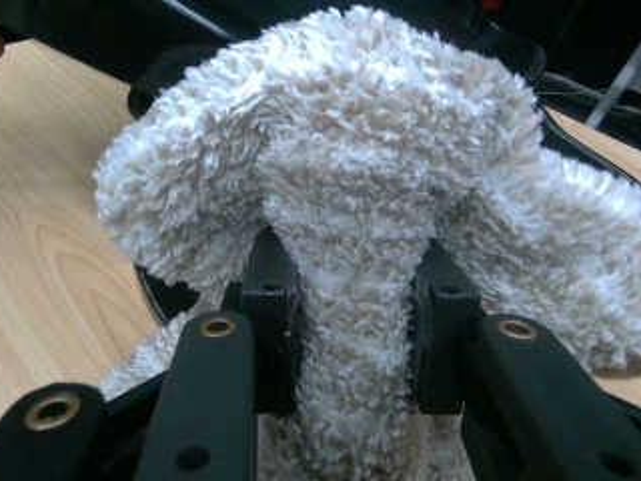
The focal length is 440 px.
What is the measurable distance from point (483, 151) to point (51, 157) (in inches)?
12.76

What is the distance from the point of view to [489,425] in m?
0.067

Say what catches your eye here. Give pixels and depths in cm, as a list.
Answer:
- cloth (355, 131): 8.4 cm

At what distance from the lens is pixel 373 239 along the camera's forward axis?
0.281ft

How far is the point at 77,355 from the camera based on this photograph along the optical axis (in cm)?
21.8

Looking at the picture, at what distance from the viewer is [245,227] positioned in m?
0.103

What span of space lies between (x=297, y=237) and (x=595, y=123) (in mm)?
1758

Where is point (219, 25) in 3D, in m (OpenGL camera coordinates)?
(-0.041, 0.087, -0.172)

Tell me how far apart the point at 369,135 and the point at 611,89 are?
5.665 feet

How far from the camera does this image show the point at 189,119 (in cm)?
8.8

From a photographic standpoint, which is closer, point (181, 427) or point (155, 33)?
point (181, 427)

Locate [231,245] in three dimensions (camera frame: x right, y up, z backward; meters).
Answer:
(-0.022, -0.001, -0.106)

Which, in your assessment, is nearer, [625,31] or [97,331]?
[97,331]

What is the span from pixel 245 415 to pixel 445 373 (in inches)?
1.65

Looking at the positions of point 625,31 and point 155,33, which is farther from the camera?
point 625,31

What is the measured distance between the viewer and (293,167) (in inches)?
3.41

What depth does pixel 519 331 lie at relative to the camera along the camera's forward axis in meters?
0.071

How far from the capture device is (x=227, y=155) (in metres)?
0.090
